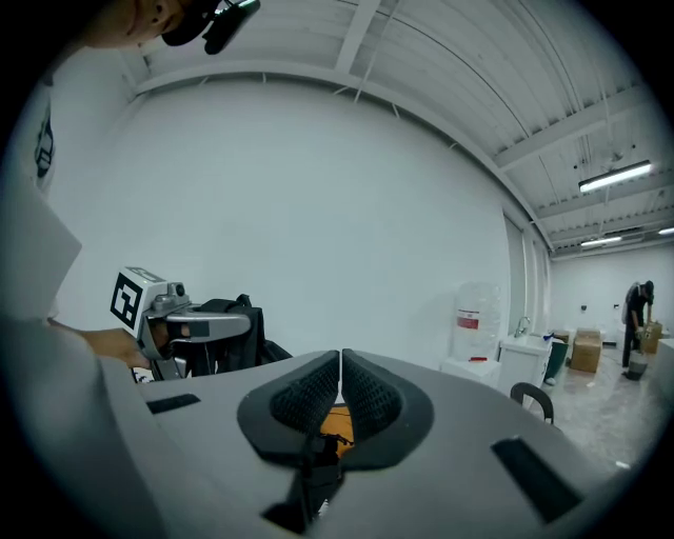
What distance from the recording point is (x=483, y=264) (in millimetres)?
1137

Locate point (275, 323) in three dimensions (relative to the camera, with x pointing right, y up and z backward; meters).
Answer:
(-0.285, -0.237, -0.677)

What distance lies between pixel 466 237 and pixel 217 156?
6.031ft

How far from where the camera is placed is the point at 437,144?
3.900ft

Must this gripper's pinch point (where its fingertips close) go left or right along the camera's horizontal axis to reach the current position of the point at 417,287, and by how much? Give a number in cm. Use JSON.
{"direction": "right", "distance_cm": 47.9}

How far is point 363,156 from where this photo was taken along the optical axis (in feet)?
2.995

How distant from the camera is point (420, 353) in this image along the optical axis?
33.75 inches

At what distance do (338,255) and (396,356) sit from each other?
2.127 feet

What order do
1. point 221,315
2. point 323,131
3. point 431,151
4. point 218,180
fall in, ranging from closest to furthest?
1. point 221,315
2. point 218,180
3. point 323,131
4. point 431,151

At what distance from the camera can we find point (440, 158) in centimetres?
115.9

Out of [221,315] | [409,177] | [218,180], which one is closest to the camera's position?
[221,315]

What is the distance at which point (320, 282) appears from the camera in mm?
752

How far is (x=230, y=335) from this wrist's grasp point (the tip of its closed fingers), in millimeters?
143

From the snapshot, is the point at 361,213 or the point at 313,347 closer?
the point at 313,347

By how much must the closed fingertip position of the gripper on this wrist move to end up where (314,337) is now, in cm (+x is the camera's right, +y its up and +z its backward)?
(-10.6, -25.7, -60.8)

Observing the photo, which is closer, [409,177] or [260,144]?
[260,144]

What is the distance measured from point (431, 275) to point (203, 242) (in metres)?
1.286

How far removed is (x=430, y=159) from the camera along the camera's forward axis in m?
1.107

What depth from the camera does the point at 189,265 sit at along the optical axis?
0.598 metres

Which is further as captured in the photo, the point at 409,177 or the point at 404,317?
the point at 409,177

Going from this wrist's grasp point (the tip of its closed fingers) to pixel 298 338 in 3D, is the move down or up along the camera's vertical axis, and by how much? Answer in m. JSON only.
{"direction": "down", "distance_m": 0.257}

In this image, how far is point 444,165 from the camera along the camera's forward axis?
3.800ft

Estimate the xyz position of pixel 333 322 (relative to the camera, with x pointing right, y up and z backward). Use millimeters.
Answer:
(-25, -246, -746)

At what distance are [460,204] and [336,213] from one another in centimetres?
115.7

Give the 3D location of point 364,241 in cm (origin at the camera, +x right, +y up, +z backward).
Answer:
(14.1, 15.9, -83.8)

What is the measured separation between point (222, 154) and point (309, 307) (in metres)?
1.006

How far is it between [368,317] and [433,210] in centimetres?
89.5
